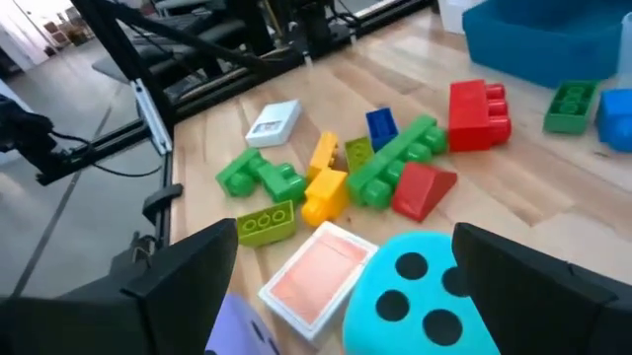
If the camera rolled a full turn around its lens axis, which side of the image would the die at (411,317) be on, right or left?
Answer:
Right.
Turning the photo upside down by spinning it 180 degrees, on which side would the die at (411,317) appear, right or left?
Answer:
Left.
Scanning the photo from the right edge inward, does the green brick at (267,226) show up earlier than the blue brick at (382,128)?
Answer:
No.
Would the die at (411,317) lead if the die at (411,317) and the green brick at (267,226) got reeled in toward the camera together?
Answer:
Yes.
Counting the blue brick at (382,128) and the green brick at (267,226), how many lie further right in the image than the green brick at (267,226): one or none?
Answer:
One.
